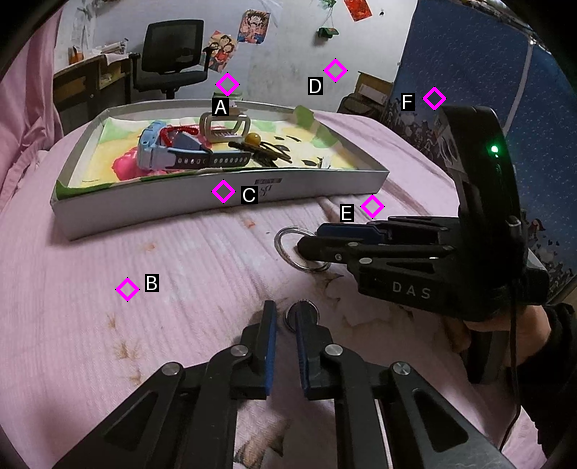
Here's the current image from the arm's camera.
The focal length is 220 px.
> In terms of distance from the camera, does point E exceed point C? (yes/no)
Yes.
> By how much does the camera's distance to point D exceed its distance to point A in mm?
270 mm.
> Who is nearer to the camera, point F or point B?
Point B.
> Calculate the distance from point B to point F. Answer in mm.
1430 mm.
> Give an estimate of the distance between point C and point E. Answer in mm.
167 mm.
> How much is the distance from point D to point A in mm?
1220 mm.
